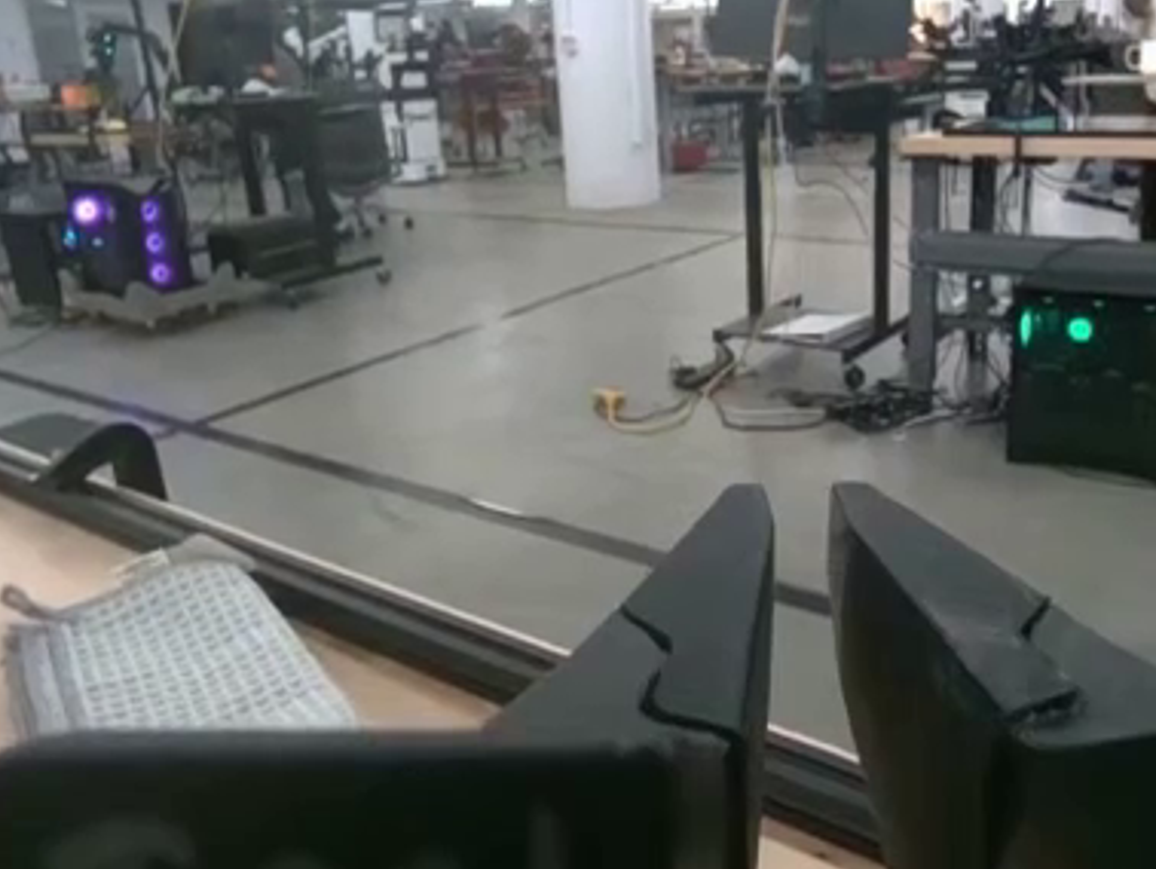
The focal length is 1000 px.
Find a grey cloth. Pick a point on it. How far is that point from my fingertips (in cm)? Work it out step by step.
Where the fingertips would meet: at (796, 517), depth ~ 10.9 cm
Grey cloth: at (178, 653), depth ~ 41.0 cm
Ahead = object depth - fingertip depth = 41.0 - 10.9 = 30.1 cm
Right of the fingertips ~ -22.7 cm
Down from the fingertips ~ 10.9 cm
Total distance = sqrt(ahead**2 + right**2 + down**2) = sqrt(30.1**2 + (-22.7)**2 + 10.9**2) = 39.2 cm
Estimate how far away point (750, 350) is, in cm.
359.7
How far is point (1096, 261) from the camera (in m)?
2.63
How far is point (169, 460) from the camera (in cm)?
276.6
